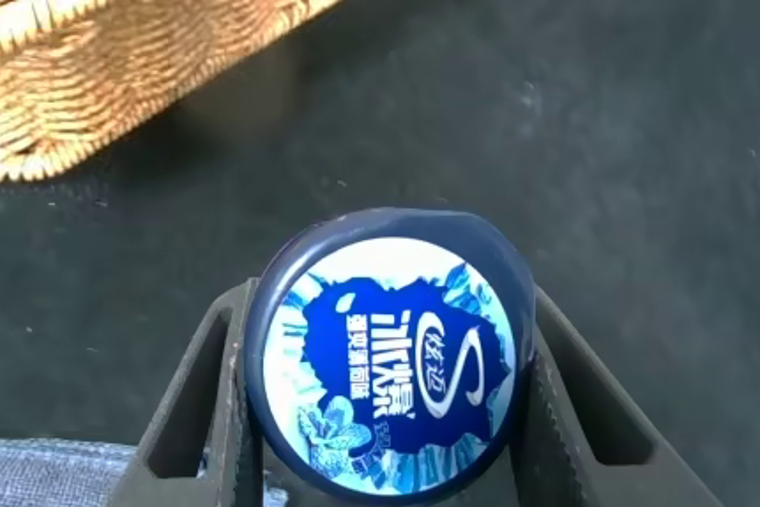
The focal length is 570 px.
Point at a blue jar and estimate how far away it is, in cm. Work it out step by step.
Position in the image: (391, 332)
Endpoints: (380, 502), (397, 209)
Apparent size = √((397 − 380)² + (502 − 209)²) = 293 px
True size ≈ 4.7 cm
Distance from the camera = focal length × true size ÷ apparent size = 570 × 4.7 ÷ 293 = 9.1 cm
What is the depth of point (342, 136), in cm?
21.8
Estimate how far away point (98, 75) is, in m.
0.167
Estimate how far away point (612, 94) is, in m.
0.252
